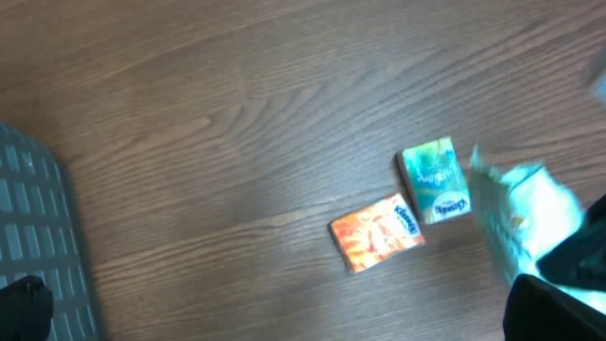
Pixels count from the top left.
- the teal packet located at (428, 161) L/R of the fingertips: Right.
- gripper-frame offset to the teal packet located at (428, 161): 155 mm right; 100 mm down; 271 mm forward.
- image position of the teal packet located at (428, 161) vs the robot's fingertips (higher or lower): Higher.
